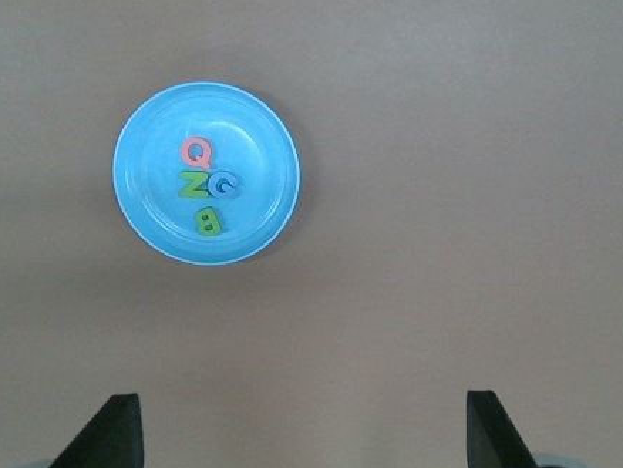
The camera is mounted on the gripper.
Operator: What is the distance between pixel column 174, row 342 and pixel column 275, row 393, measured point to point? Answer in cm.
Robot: About 13.5cm.
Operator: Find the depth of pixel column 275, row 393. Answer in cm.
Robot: Looks like 67.6cm.
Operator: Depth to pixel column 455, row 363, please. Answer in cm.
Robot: Around 66.1cm.
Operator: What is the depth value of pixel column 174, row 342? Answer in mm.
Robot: Somewhere near 663mm.
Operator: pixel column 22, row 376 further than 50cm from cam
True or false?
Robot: True.
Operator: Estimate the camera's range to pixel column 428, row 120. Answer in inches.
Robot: Close to 23.4in.
